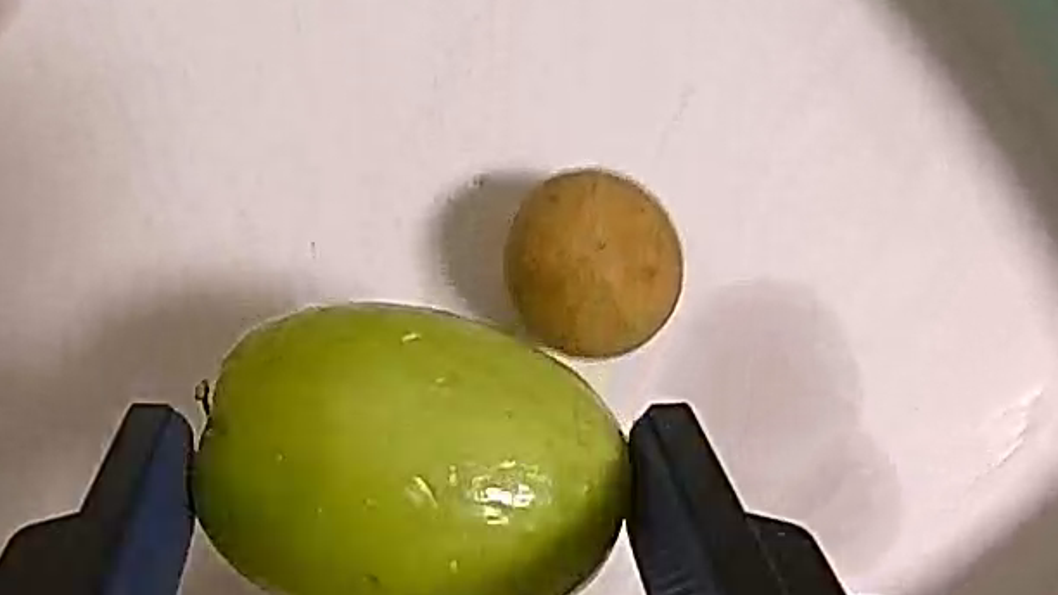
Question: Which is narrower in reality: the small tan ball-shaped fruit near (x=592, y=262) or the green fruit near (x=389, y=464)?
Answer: small tan ball-shaped fruit

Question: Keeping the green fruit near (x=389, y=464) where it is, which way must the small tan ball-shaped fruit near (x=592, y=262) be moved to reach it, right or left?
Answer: left

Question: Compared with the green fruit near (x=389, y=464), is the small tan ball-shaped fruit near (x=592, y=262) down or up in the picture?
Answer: up

